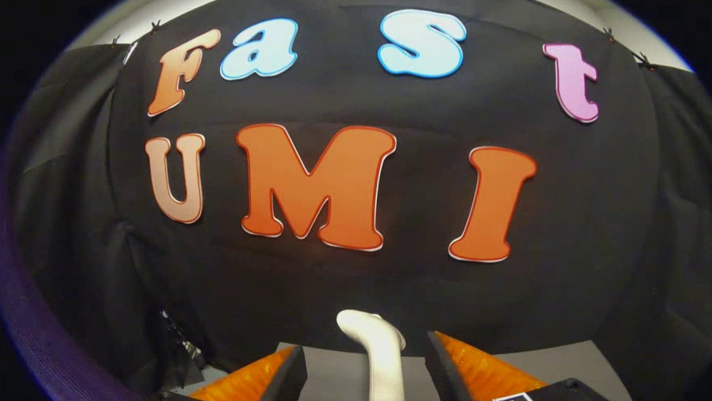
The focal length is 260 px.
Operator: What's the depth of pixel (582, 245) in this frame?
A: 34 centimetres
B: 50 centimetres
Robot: B
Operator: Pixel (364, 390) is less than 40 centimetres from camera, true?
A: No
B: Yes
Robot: B
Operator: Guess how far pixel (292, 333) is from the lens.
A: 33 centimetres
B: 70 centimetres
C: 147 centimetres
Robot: B
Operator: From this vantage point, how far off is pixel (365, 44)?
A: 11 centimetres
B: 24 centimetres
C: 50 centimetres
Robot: C
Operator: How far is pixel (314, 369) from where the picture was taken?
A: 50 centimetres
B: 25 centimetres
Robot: B
